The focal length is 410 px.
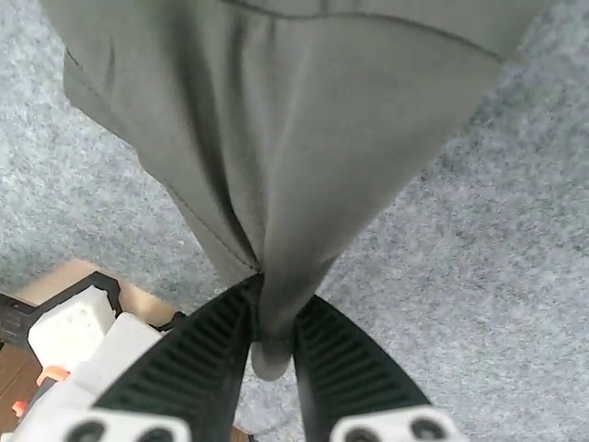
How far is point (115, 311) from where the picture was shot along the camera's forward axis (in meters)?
0.249

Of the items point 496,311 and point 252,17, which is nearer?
point 252,17

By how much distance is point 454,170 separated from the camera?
184mm

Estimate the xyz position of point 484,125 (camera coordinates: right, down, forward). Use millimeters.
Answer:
(75, -40, 172)

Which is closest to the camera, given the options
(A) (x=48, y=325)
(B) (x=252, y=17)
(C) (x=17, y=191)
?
(B) (x=252, y=17)

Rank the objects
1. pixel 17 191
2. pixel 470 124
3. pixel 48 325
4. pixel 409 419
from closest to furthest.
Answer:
pixel 409 419 < pixel 470 124 < pixel 17 191 < pixel 48 325

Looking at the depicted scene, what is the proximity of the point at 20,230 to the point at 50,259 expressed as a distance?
0.071 feet

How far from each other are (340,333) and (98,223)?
0.543 ft

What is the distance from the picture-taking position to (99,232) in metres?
0.222

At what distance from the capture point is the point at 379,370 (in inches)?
3.63

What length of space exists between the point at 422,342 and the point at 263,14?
18.8cm

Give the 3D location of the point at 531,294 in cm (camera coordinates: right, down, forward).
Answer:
(11.7, 3.7, 21.3)

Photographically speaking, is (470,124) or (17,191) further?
(17,191)

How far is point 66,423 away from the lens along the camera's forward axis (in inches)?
2.72

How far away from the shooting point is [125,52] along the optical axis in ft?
0.488

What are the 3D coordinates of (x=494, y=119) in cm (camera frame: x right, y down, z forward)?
(7.8, -4.2, 17.1)

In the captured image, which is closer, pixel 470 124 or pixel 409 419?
pixel 409 419

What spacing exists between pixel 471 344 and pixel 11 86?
10.46 inches

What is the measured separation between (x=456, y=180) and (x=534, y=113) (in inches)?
1.54

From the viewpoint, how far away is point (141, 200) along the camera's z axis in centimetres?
20.9

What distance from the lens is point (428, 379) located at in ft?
0.833

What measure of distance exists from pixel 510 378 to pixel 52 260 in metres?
0.274

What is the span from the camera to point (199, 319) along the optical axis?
10.8 centimetres
